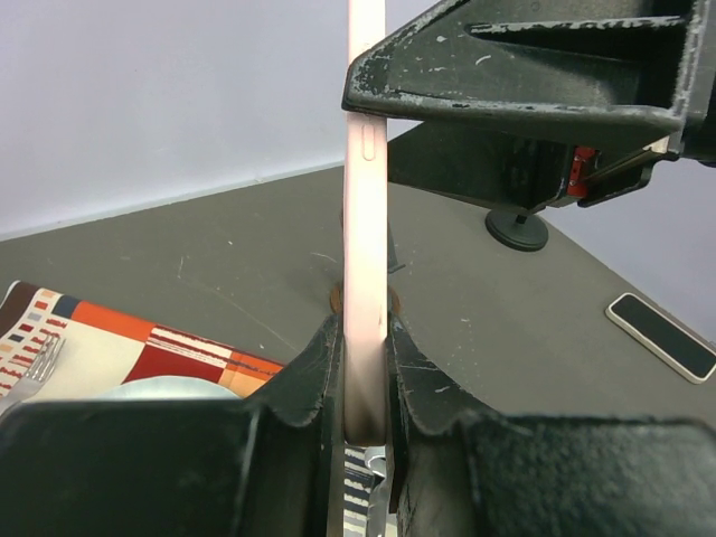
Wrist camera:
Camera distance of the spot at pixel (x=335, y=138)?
about 825 mm
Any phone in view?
yes
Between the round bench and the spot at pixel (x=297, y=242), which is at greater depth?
The camera can't see the round bench from here.
